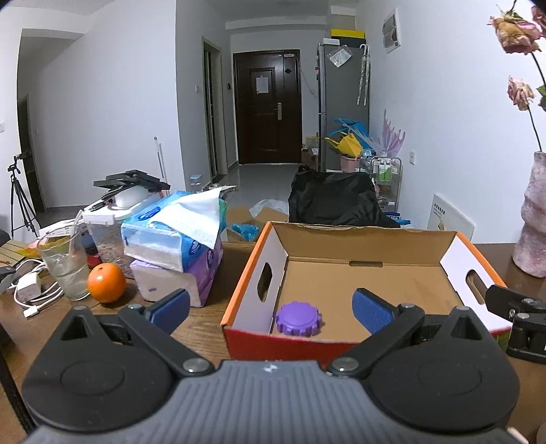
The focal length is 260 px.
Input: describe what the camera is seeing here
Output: A black gripper reaches toward an open box holding a small purple ridged object, on a cluttered table in a room with white walls and a dark door.
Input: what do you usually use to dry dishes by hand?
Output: a dish towel
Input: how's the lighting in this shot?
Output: bright and fairly even
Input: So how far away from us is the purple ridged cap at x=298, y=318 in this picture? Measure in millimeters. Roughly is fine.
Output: 275 millimeters
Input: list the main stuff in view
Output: gripper, open box, purple ridged object, orange ball, tissue pack, black bag, tripod, door
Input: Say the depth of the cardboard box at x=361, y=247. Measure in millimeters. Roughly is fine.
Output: 387 millimeters
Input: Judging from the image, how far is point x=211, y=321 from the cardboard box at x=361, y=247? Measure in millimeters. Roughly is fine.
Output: 250 millimeters
